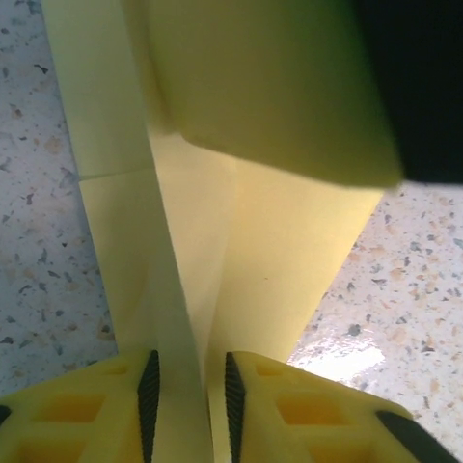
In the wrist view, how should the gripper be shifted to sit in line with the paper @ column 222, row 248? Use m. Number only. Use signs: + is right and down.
[+0.008, -0.024]
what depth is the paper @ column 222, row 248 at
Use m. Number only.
0.098
